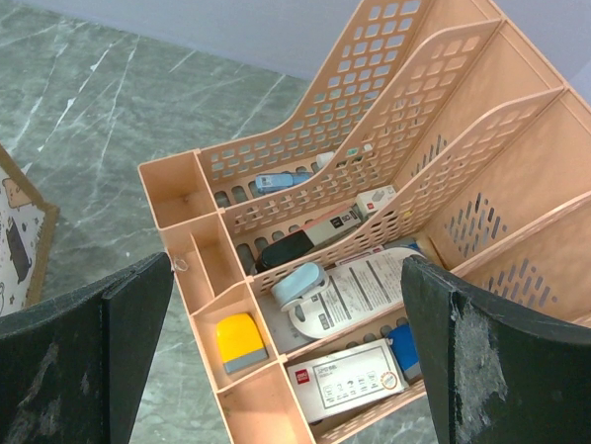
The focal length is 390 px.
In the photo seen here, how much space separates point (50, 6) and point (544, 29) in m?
0.728

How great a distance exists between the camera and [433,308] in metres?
0.119

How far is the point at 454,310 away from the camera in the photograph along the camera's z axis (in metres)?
0.104

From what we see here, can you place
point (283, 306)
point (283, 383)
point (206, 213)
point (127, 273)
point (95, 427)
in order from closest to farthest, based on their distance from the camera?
point (95, 427)
point (127, 273)
point (283, 383)
point (283, 306)
point (206, 213)

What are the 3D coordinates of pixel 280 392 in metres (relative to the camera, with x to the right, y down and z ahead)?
(-0.016, 0.179, 0.412)

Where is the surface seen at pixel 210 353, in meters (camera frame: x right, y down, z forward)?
(-0.086, 0.132, 0.395)

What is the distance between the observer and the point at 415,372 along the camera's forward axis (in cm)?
42.1

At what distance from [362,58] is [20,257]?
409 millimetres

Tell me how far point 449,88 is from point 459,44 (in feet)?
0.204

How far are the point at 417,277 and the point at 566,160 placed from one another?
0.865 ft

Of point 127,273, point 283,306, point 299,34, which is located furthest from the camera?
point 299,34

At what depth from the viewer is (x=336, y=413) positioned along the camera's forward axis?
0.408 meters

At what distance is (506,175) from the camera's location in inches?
14.51

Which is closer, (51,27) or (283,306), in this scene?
(283,306)

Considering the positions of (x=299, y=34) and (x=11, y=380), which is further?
(x=299, y=34)

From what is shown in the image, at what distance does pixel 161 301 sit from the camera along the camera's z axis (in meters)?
0.136

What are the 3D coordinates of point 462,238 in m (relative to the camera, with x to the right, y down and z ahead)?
(0.197, 0.020, 0.457)

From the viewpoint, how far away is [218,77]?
60.5 cm

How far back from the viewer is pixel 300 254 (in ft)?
1.421

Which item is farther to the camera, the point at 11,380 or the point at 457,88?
the point at 457,88

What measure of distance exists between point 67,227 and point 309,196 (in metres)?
0.292

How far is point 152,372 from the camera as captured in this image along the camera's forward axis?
1.349 ft

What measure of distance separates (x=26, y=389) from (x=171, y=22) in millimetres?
642
